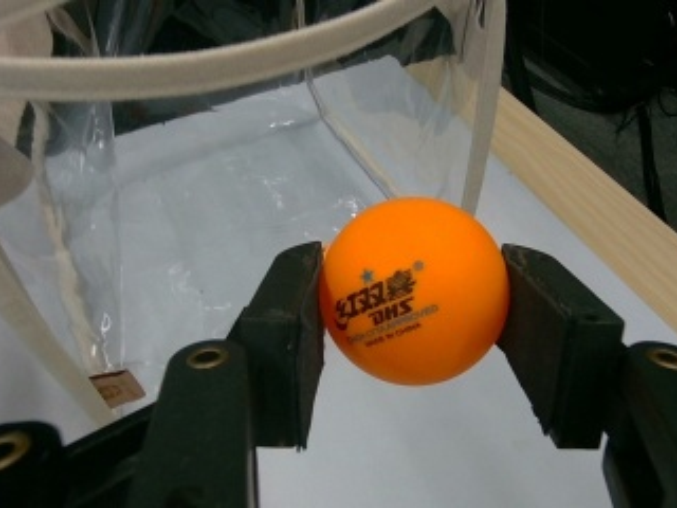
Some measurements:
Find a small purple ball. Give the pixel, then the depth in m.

I can't tell, because I don't see any small purple ball.

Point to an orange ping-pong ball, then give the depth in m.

(413, 291), 0.068 meters

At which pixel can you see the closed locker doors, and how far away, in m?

I'd need a view that shows the closed locker doors, and this one doesn't.

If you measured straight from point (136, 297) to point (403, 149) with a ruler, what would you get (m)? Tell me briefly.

Best guess: 0.245 meters.

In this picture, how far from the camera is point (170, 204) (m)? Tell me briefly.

It's about 0.376 meters away.

